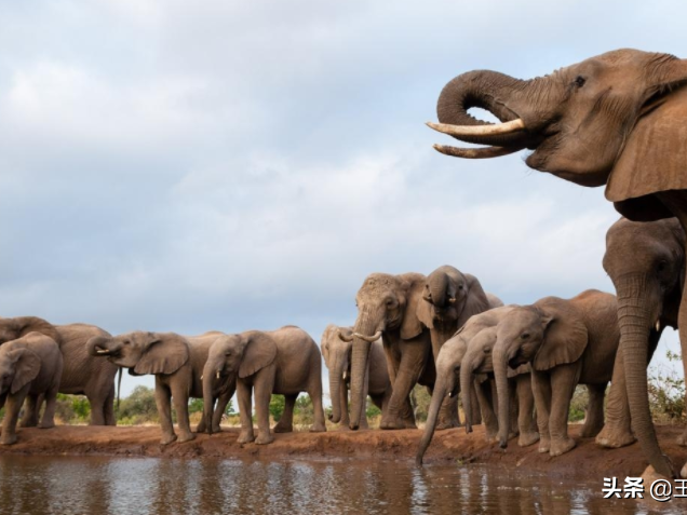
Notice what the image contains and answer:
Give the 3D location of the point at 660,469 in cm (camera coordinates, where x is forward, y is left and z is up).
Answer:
(784, -232, -155)

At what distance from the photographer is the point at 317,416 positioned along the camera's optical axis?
54.6 feet

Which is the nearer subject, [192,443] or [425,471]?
[425,471]

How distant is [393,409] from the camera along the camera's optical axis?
15.8 meters

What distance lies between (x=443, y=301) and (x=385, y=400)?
4.81m

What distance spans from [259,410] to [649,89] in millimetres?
10180

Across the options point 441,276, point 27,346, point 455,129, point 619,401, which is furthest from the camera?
point 27,346

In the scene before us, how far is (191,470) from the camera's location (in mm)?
12702

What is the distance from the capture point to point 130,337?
1715 centimetres

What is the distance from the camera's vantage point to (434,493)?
8.88m

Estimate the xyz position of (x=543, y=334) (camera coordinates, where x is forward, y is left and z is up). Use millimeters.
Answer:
(11250, -2101, -804)

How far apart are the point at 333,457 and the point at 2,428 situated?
6563mm

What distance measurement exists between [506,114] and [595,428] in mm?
5283

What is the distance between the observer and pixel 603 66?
7.39m

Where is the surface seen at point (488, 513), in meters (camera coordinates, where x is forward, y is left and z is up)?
(7.55, -1.02, -1.80)

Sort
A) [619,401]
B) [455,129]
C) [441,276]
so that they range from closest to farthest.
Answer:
1. [455,129]
2. [619,401]
3. [441,276]

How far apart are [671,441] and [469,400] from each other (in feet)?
6.93

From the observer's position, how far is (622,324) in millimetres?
8489

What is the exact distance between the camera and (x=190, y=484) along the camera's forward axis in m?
10.6

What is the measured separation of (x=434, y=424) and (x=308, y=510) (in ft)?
12.2

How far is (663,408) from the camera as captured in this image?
1472 cm

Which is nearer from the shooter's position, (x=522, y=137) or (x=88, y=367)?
(x=522, y=137)

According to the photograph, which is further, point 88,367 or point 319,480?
point 88,367
